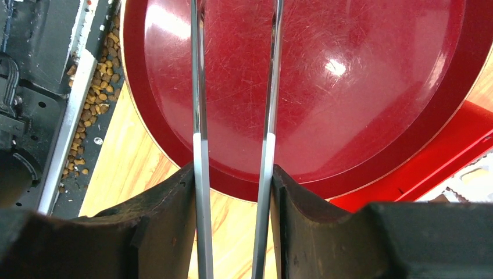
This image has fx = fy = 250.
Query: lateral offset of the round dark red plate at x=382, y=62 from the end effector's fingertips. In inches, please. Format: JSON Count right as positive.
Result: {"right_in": 5.2}
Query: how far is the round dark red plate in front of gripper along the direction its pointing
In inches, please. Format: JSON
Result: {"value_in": 4.7}
